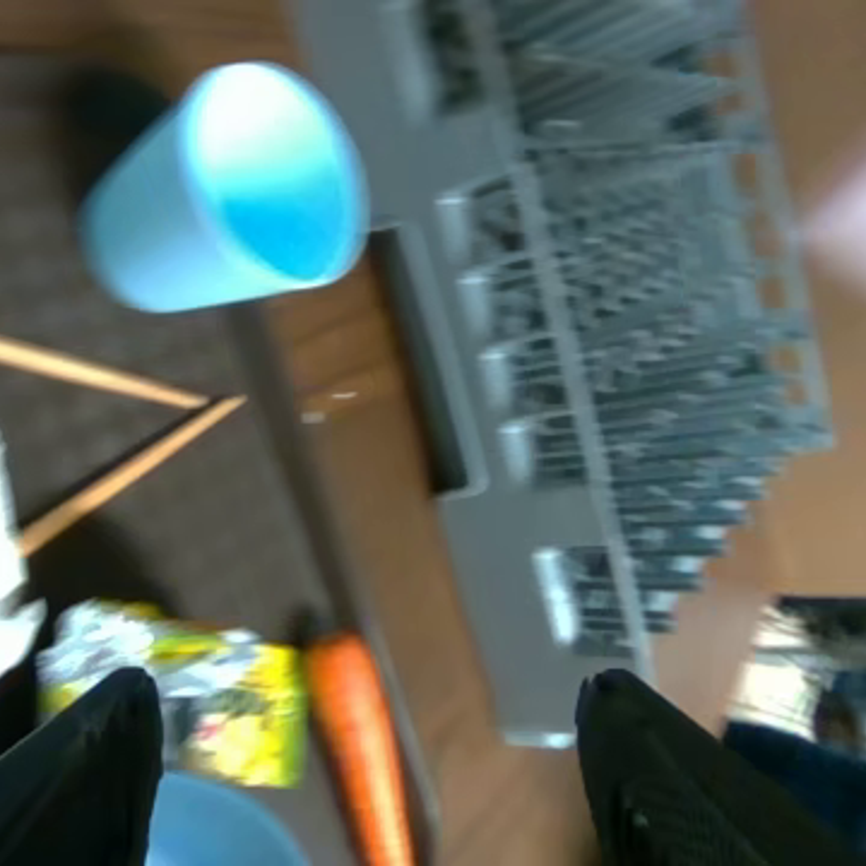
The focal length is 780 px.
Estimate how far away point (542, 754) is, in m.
0.500
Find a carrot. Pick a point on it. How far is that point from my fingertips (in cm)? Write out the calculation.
Where the fingertips would meet: pixel (368, 711), depth ≈ 9.5 cm
Carrot: pixel (340, 665), depth ≈ 34.1 cm
Forward = object depth - fingertip depth = 34.1 - 9.5 = 24.6 cm
Right of the fingertips ≈ -1.5 cm
Down from the fingertips ≈ 6.7 cm
Total distance = √(forward² + right² + down²) = √(24.6² + (-1.5)² + 6.7²) = 25.5 cm
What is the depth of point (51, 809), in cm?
6.4
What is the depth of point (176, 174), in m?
0.243
